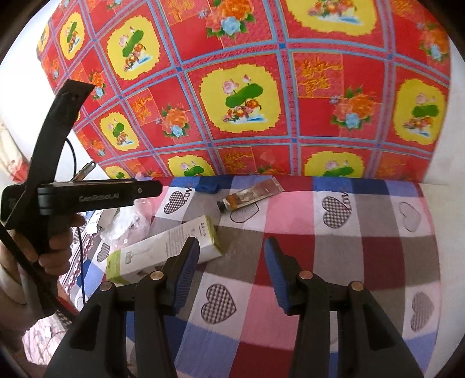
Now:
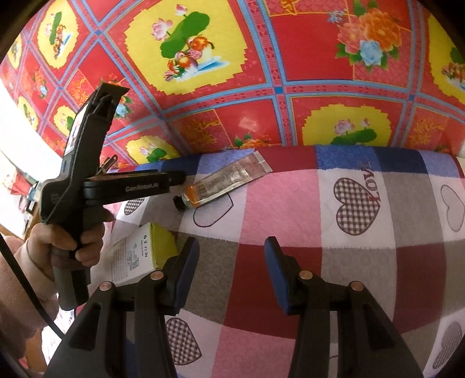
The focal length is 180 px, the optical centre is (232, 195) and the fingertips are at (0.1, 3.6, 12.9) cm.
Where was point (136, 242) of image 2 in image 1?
[193, 228]
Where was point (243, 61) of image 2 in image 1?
[276, 120]
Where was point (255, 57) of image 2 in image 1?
[284, 119]
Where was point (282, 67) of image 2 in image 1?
[299, 127]
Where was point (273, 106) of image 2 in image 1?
[289, 149]
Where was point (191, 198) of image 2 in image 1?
[231, 203]
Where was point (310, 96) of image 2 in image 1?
[312, 145]
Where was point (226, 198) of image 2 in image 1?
[254, 205]
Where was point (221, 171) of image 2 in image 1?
[251, 188]
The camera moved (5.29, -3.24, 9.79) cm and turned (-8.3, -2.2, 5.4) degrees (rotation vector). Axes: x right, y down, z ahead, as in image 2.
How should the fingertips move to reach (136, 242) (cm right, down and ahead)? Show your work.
Match in image 1: (193, 228)
Lens distortion: too large to triangulate
Depth ≈ 15.4 cm
Right of the camera ≈ -9.5 cm
Down from the camera ≈ 4.7 cm
From the fingertips = (right, down, depth) − fingertips = (-9.5, 4.7, 15.4) − (0.1, 3.6, 12.9) = (-9.6, 1.1, 2.5) cm
If I closed now, would that point be between the fingertips? no
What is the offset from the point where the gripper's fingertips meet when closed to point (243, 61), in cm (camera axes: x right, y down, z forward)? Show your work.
Match in image 1: (276, 120)
Lens distortion: too large to triangulate
Depth ≈ 12.6 cm
Right of the camera ≈ 1.0 cm
Down from the camera ≈ -11.8 cm
From the fingertips = (right, down, depth) − fingertips = (1.0, -11.8, 12.6) − (0.1, 3.6, 12.9) = (0.9, -15.4, -0.3) cm
If I closed now, would that point be between the fingertips? no
